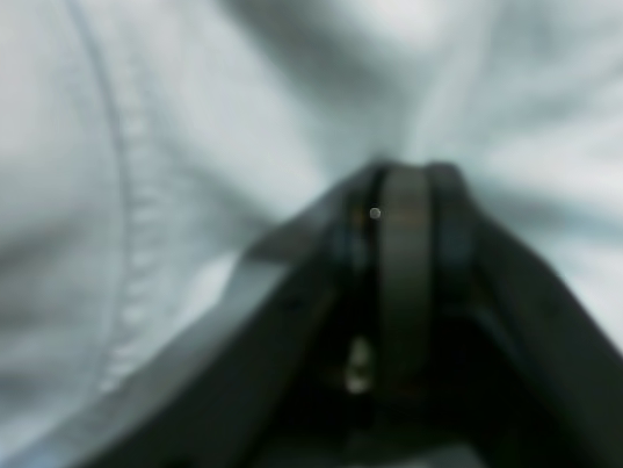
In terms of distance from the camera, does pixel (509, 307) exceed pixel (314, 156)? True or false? false
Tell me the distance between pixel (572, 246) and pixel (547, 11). about 4.9cm
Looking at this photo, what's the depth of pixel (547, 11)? about 12.6cm
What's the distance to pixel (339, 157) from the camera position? about 13.0cm
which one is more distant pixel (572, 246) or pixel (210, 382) pixel (572, 246)
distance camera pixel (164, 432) about 6.6cm
